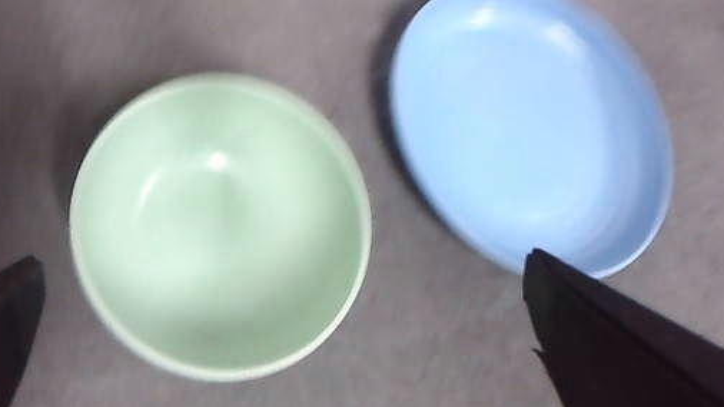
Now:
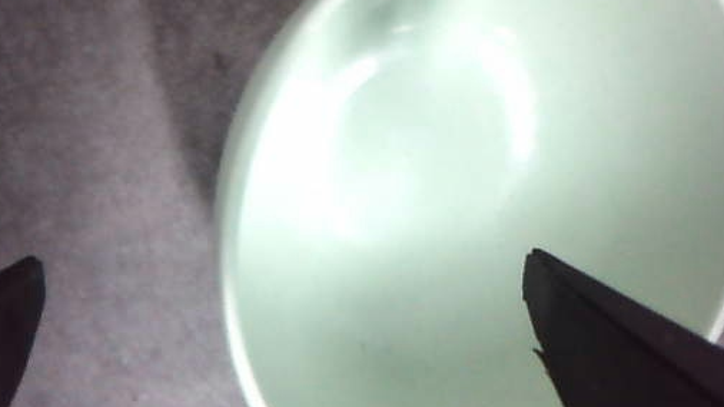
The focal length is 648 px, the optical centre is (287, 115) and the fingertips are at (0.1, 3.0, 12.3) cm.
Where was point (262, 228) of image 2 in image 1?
[118, 269]
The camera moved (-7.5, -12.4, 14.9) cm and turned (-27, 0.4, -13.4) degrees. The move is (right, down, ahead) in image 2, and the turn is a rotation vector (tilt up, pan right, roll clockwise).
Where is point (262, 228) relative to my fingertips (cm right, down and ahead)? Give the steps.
Match in image 1: (118, 269)
Lens distortion: small
With the camera's turn undone = (118, 269) rotated by (27, -0.4, 13.4) degrees = (115, -85)
Shift in y = -85 - 228 = -313 px
Pixels from centre = -85 - 115 = -200 px
Depth = (focal length * move down - pixels from centre * move ahead) / shift = (648 * (-12.4) - (-200) * 14.9) / (-313) = (-8035.2 - (-2980)) / (-313) = -5055.2 / (-313) = 16.2 cm
Right of the camera = (x - centre x) * depth / focal length = (262 - 287) * 16.2 / 648 = -0.6 cm
Down from the camera = (y - centre y) * depth / focal length = (228 - 115) * 16.2 / 648 = 2.8 cm
From the fingertips = (right, down, depth) - fingertips = (-0.6, 2.8, 16.2) - (0.1, 3.0, 12.3) = (-0.7, -0.2, 3.9) cm
Between the fingers? no
